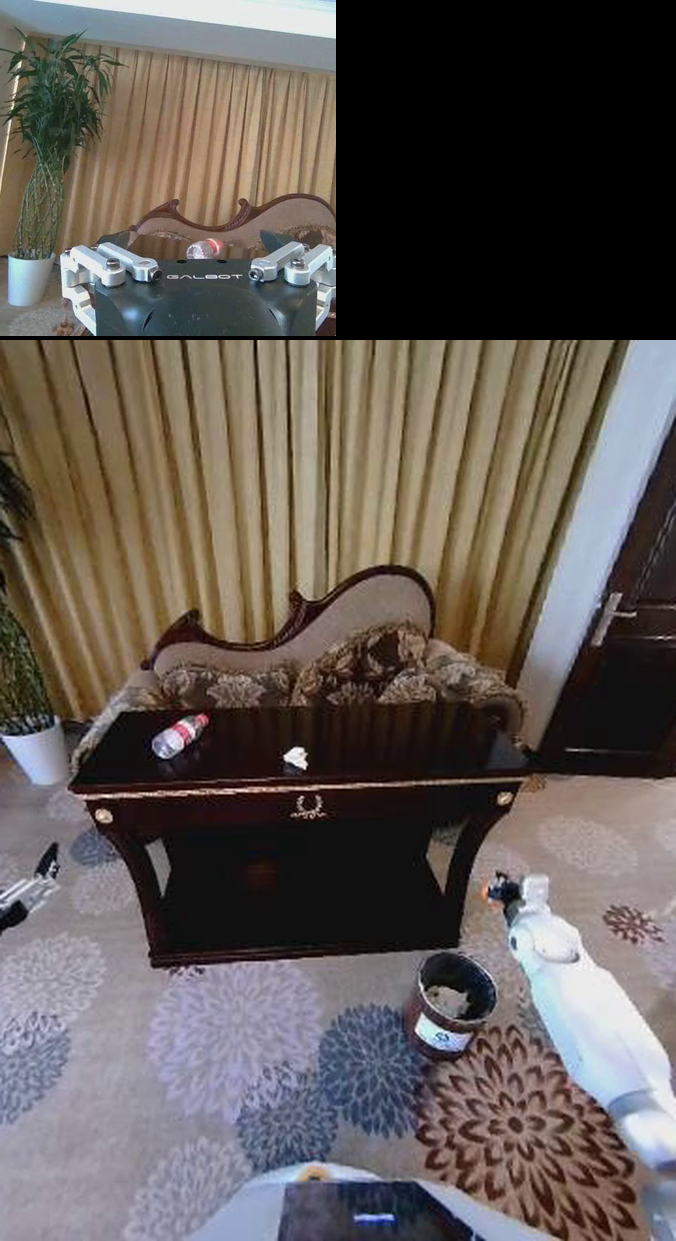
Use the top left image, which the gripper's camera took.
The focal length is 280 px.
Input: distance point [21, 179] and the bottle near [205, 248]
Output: 2.63 metres
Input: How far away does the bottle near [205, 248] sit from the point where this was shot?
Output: 0.79 metres
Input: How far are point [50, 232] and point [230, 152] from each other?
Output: 1.80 metres
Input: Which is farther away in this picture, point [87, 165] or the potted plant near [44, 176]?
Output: Point [87, 165]
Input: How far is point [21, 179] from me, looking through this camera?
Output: 2.87 metres
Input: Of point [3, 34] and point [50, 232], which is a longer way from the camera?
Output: Point [3, 34]
